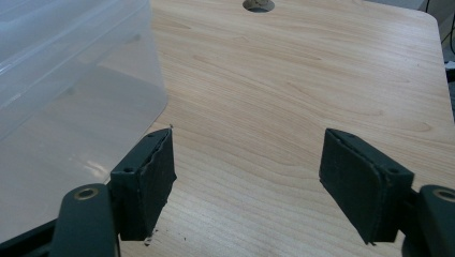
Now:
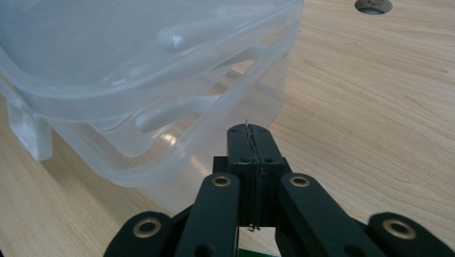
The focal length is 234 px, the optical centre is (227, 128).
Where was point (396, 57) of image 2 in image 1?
[279, 48]
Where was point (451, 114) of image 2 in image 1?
[324, 95]
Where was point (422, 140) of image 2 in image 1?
[302, 122]
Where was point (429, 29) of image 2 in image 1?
[305, 24]
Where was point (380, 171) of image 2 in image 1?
[265, 158]
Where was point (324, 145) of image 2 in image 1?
[210, 139]
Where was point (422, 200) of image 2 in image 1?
[303, 180]
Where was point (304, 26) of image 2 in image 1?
[194, 23]
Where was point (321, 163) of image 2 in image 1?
[207, 158]
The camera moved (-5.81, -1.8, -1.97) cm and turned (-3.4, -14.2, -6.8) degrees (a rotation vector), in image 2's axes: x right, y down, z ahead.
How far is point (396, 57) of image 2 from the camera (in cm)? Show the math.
In image 1: (279, 48)
Lens distortion: small
Corrected for the turn = (279, 48) rotated by (3.4, 14.2, 6.8) degrees = (358, 35)
Shift in x = 358 - 396 = -38 px
Pixels from centre = 358 - 227 = 131 px
Depth = (focal length * move right - pixels from centre * move ahead) / shift = (234 * (-5.81) - 131 * (-1.97)) / (-38) = (-1359.54 - (-258.07)) / (-38) = -1101.47 / (-38) = 29.0 cm
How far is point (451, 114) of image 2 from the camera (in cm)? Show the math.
In image 1: (324, 95)
Lens distortion: small
Corrected for the turn = (324, 95) rotated by (3.4, 14.2, 6.8) degrees = (408, 92)
Shift in x = 408 - 451 = -43 px
Pixels from centre = 408 - 227 = 181 px
Depth = (focal length * move right - pixels from centre * move ahead) / shift = (234 * (-5.81) - 181 * (-1.97)) / (-43) = (-1359.54 - (-356.57)) / (-43) = -1002.97 / (-43) = 23.3 cm
